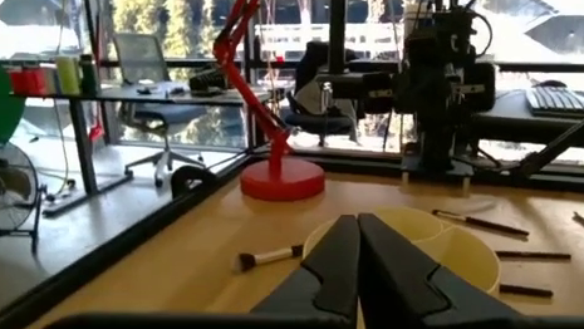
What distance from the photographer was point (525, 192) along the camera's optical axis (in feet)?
2.265

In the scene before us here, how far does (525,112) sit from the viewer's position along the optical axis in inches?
38.80

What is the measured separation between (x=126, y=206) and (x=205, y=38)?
5.071ft

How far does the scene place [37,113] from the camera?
152.68 inches

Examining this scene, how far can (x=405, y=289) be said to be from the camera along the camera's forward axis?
65 mm

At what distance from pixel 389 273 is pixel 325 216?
0.547 meters

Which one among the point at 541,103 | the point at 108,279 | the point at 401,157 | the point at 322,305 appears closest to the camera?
the point at 322,305

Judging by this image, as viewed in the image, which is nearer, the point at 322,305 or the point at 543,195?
the point at 322,305

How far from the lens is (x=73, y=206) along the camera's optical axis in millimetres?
2899

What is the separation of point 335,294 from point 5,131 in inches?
177.50

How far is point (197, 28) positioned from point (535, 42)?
268.0 cm

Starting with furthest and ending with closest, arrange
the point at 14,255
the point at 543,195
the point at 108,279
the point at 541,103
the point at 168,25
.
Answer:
1. the point at 168,25
2. the point at 14,255
3. the point at 541,103
4. the point at 543,195
5. the point at 108,279

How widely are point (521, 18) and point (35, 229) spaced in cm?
351.7

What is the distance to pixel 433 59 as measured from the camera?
0.566 meters

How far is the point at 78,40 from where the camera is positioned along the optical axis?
12.648 ft

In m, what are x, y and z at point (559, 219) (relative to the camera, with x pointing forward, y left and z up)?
(0.586, -0.402, -0.082)

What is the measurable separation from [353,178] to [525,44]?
9.343ft

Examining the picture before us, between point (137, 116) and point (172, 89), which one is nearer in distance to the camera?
point (172, 89)

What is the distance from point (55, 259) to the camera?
7.355 feet

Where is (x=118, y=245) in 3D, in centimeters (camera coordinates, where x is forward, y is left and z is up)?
(50.9, 21.1, -9.9)

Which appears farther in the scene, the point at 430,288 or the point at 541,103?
the point at 541,103

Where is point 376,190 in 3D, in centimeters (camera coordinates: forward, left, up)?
(71.6, -15.0, -4.6)

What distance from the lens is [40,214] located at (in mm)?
2765
